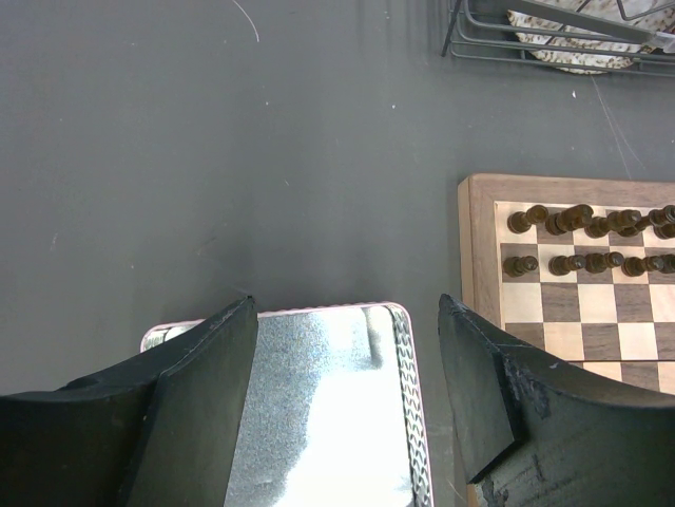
In which lateral direction, left or right, does the board located at column 608, row 322 sit relative to the gripper?
right

